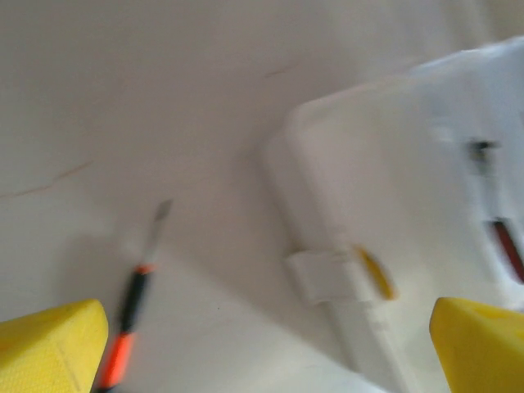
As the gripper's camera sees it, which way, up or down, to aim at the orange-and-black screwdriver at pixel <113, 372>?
down
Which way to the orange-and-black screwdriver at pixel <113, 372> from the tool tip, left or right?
left
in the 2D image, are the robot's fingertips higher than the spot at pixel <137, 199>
no
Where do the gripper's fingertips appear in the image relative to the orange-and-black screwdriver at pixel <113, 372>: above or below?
above
